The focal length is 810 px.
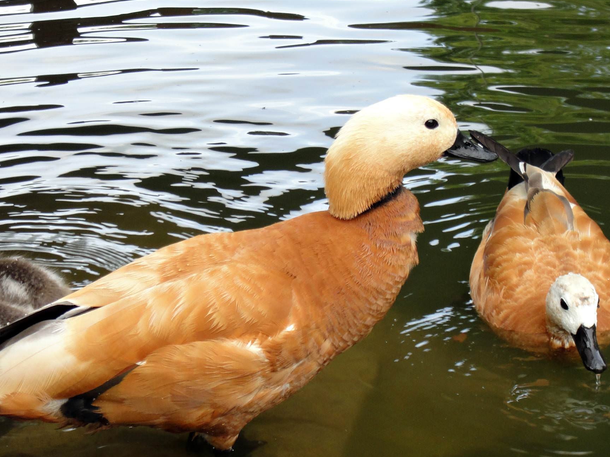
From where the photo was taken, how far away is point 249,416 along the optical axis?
3.49 meters

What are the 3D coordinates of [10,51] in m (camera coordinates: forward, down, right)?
(8.26, -1.82, -3.03)

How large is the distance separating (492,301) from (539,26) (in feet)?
14.6

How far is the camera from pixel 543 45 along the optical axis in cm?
775

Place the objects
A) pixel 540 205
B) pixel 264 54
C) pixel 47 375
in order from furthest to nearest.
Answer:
pixel 264 54
pixel 540 205
pixel 47 375

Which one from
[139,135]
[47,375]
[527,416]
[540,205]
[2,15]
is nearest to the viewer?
[47,375]

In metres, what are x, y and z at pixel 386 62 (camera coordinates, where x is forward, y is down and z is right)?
(7.50, -1.53, 0.75)

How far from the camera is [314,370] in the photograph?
11.6 feet

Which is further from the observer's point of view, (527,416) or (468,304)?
(468,304)

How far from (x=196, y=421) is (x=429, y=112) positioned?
1.64 meters

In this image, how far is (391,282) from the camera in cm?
359

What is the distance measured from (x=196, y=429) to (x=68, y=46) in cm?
586

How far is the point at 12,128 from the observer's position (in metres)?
6.71

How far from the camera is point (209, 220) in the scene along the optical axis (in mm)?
5419

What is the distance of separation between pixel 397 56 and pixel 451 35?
0.73 meters

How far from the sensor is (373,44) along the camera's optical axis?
787 centimetres

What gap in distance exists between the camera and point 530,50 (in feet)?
25.2

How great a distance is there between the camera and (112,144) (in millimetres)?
6468

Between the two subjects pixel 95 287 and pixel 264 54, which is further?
pixel 264 54

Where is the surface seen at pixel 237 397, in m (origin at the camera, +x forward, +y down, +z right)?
(3.33, 0.69, -0.28)

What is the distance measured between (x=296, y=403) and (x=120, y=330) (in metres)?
1.27

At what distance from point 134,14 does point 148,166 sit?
3.48 m

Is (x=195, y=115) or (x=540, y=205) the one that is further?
(x=195, y=115)
